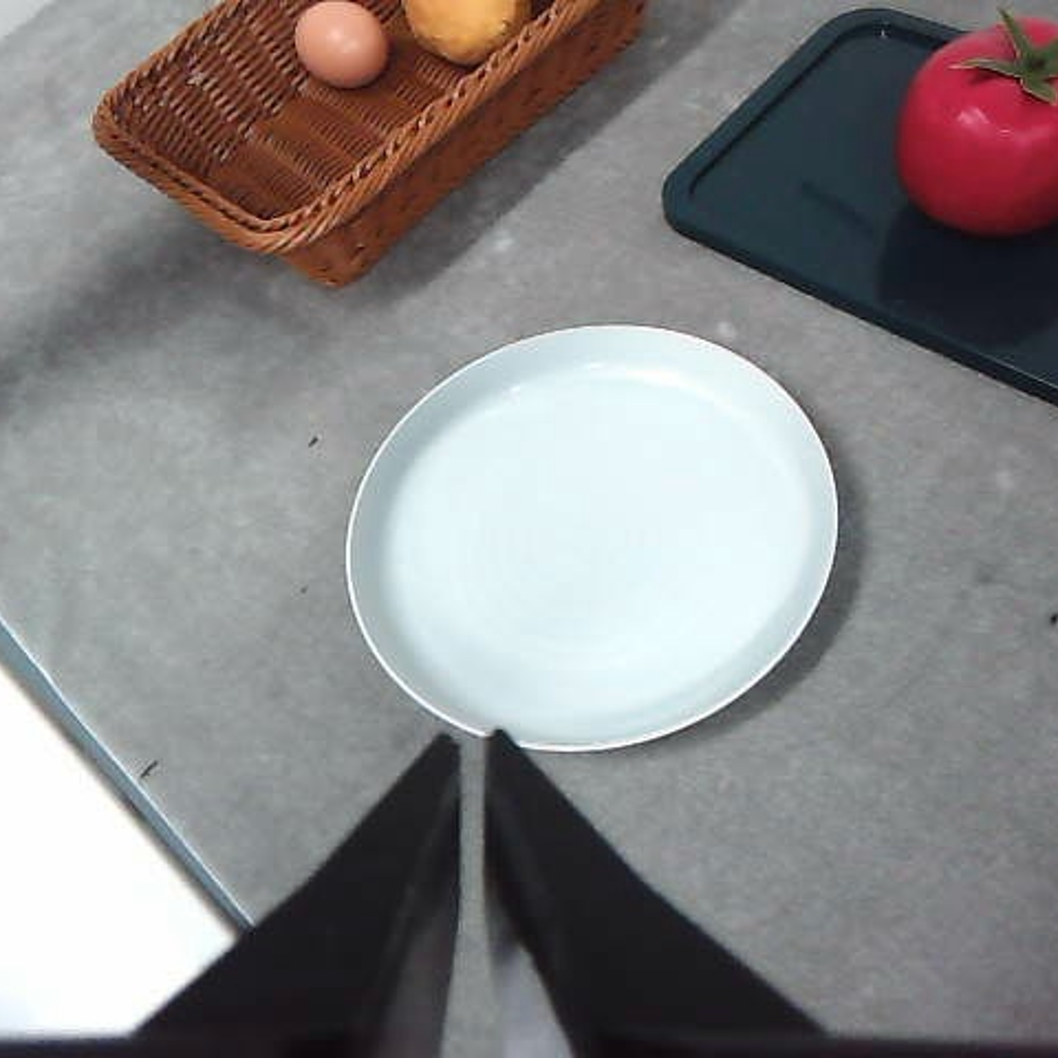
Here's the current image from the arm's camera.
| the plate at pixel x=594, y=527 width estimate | 18 cm. |
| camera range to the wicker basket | 57 cm. |
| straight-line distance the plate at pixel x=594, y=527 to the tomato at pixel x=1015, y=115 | 21 cm. |
